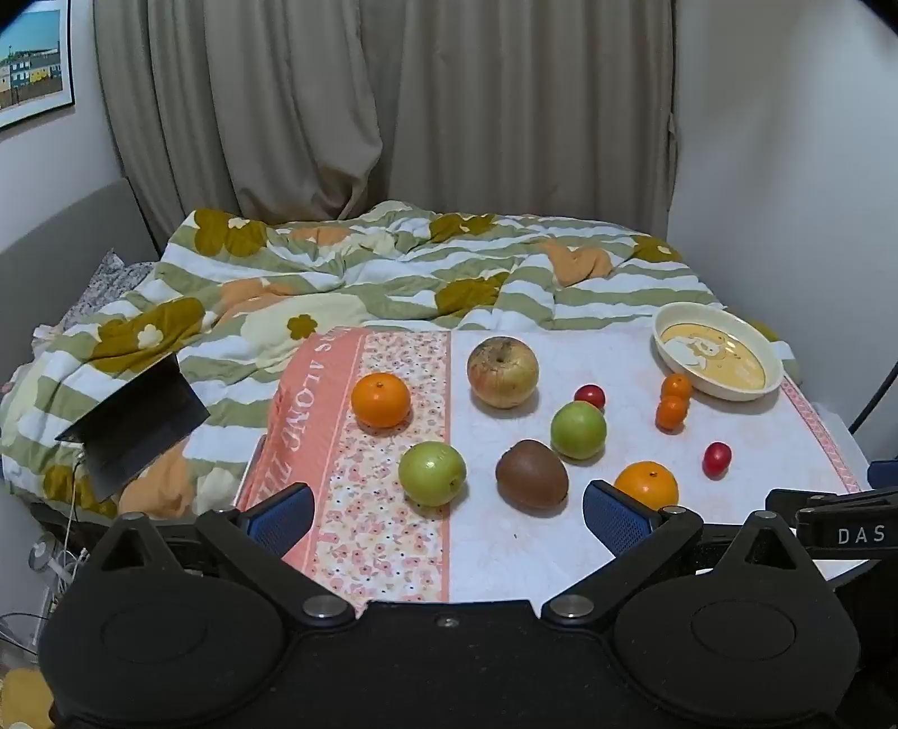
If a laser pointer held at the dark laptop put its dot on the green apple, in which direction across the image was it shining, right or left? Return JSON. Answer: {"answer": "right"}
If a spotlight crossed the photo starting at the left edge, would it light the dark laptop after or before lighting the centre? Return JSON. Answer: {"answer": "before"}
With fake shallow focus locked on the nearest part of the scene, which of the kiwi or the dark laptop would look crisper? Return JSON. Answer: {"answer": "the kiwi"}
